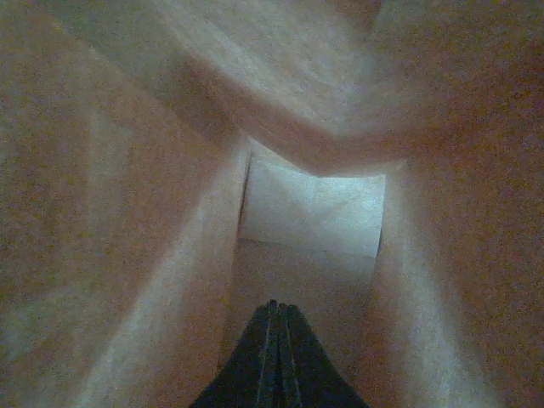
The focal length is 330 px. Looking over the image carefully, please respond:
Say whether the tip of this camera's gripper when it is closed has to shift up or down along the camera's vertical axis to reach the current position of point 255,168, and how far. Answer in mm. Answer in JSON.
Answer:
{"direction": "up", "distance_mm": 64}

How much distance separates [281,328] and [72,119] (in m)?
0.07

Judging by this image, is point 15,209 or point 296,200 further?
point 296,200

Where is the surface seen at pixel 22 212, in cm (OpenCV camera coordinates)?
(-4.9, 0.1, 6.6)

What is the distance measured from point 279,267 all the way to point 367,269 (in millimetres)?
73

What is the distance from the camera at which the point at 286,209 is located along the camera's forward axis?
281 mm

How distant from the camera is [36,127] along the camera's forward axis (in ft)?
0.21

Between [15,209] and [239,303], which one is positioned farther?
[239,303]

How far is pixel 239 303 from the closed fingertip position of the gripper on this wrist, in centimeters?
19.2

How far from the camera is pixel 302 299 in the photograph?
11.02 inches

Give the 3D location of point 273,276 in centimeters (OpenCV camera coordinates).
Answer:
(0.4, 6.0, 28.1)

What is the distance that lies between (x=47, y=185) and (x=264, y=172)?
0.710 feet

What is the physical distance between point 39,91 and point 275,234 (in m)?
0.23

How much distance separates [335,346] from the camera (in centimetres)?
27.8

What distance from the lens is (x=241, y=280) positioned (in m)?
0.28

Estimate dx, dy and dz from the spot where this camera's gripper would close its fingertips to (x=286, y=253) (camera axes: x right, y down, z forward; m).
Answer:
(0.012, 0.008, 0.185)

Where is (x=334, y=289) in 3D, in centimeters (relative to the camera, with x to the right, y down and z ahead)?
(5.5, 7.0, 27.8)

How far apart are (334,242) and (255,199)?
7.5cm

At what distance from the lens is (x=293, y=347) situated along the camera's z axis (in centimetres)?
6.6

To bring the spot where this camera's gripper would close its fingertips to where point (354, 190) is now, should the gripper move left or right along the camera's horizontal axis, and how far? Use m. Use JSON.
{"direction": "right", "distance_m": 0.069}

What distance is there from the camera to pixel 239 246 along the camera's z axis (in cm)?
28.1

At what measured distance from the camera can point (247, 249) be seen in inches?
11.09

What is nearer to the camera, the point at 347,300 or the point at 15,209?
the point at 15,209

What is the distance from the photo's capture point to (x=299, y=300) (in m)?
0.28

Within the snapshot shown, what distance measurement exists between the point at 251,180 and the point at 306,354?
225 mm
